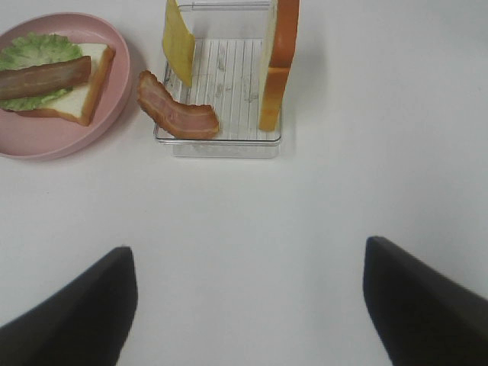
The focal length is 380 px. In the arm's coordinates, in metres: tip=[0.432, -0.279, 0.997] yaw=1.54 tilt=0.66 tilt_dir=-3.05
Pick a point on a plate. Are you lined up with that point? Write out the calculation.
Plate: pixel (27, 137)
Going straight down, the gripper lands at: (261, 280)
Gap right in the picture ≈ -0.273 m
Gap up in the picture ≈ 0.162 m
Picture right, in the arm's axes = (cos(yaw), sin(yaw)) = (cos(1.54), sin(1.54)) = (0.031, 1.000)
Picture up, in the arm's axes = (-sin(yaw), cos(yaw)) = (-1.000, 0.031)
Move = gap right * picture right + gap up * picture up = -0.273 * (0.031, 1.000) + 0.162 * (-1.000, 0.031) = (-0.170, -0.268) m
Target = tip + move = (0.432, -0.279) + (-0.170, -0.268) = (0.262, -0.547) m
Length of the move = sqrt((-0.170)^2 + (-0.268)^2) = 0.317 m
Lined up (within 0.02 m)? 0.317 >= 0.02, so no
